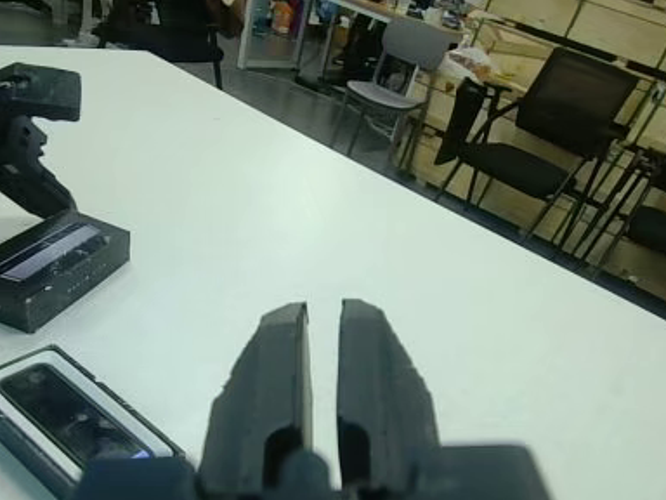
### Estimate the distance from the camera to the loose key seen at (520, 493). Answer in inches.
no loose key in view

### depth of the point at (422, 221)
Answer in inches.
25.6 inches

